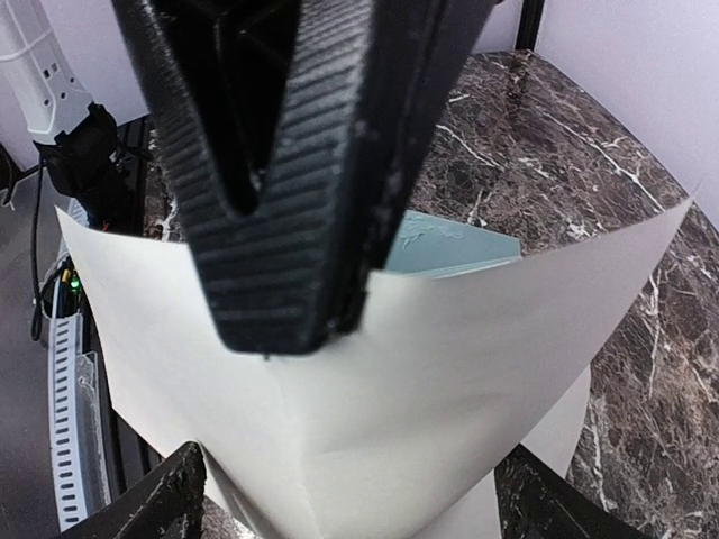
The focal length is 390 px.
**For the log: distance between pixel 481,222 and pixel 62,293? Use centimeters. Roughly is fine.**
about 48 cm

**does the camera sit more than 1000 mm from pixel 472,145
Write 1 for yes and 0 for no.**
0

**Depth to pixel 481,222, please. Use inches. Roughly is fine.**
about 15 in

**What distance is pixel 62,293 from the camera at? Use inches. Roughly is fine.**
about 14 in

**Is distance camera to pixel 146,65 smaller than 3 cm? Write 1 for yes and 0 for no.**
0

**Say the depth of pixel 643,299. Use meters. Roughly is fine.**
about 0.32 m

